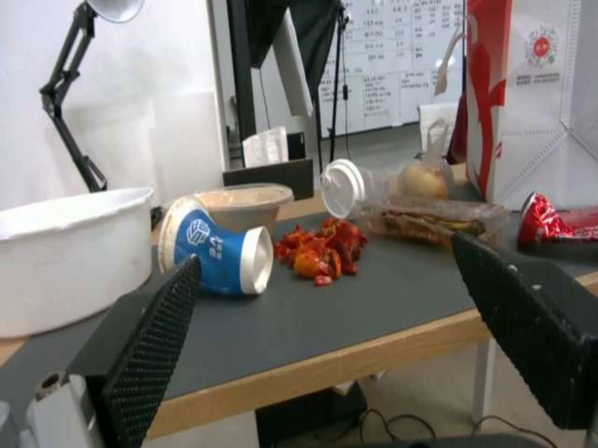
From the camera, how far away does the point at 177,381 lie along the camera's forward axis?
0.740ft

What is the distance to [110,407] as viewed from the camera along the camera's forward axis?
0.07 metres

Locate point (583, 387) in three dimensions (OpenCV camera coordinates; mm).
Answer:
(63, 27, 67)

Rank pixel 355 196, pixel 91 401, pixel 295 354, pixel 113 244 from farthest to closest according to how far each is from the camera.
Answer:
pixel 355 196 > pixel 113 244 > pixel 295 354 > pixel 91 401

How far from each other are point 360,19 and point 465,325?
266.2 cm

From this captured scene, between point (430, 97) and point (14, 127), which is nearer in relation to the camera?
point (14, 127)

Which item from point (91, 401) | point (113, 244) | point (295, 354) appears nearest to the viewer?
point (91, 401)

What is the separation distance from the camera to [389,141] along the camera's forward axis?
3060 mm

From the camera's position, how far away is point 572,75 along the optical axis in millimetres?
437

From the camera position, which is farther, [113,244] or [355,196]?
[355,196]

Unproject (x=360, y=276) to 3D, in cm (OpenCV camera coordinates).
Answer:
(6.8, 4.3, 34.1)

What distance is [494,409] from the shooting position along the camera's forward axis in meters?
1.13

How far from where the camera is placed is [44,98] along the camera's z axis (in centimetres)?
64.2

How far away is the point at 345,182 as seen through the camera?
1.684 feet

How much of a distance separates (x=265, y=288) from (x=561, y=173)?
1.527ft

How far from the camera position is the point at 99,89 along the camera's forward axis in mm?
717

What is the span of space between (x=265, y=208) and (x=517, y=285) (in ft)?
1.12

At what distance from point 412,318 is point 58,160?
2.791ft

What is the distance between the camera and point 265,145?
764 millimetres

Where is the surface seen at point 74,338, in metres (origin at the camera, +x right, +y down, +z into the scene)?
(-0.226, 0.085, 0.298)

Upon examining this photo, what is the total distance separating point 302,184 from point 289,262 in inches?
15.23

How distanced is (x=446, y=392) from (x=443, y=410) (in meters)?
0.09
